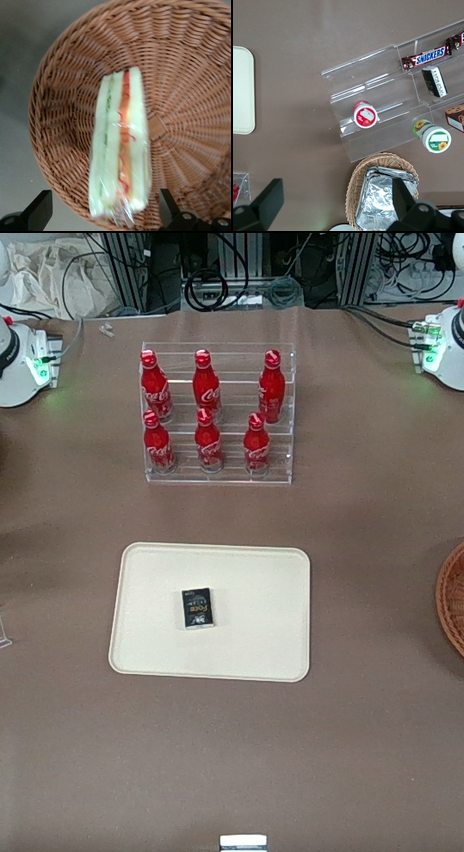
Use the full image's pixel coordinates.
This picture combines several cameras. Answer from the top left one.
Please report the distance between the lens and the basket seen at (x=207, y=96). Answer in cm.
Around 22.6 centimeters.
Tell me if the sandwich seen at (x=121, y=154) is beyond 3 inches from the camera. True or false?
True.
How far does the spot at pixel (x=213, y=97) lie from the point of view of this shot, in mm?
Around 225 millimeters.
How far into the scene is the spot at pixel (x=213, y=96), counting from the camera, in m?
Around 0.226 meters.
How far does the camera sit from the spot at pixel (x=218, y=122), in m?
Around 0.232 meters.
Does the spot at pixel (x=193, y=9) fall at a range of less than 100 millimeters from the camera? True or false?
False.
